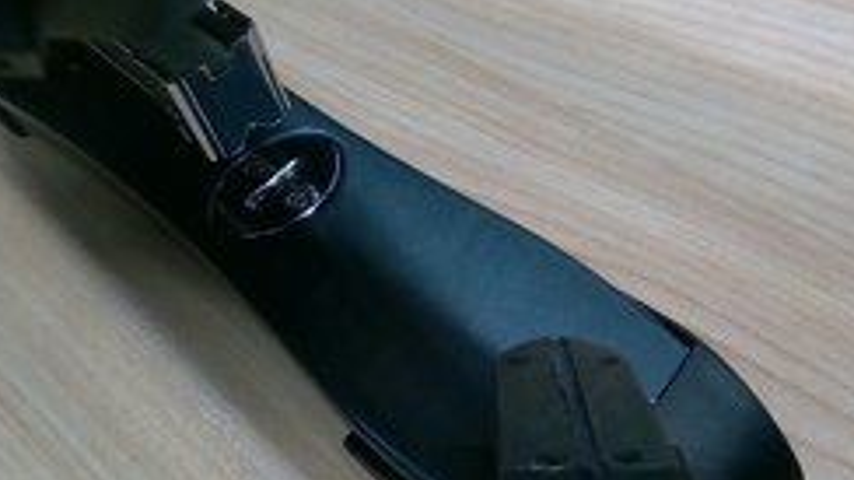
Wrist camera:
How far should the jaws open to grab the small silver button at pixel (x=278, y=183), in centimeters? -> ~1.6 centimeters
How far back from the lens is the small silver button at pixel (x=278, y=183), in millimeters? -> ~146 millimeters
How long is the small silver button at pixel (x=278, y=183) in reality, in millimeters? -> ~26 millimeters
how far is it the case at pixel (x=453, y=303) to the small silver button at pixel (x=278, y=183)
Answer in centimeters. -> ~4.5 centimeters
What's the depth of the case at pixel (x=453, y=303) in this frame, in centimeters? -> ~13.1 centimeters
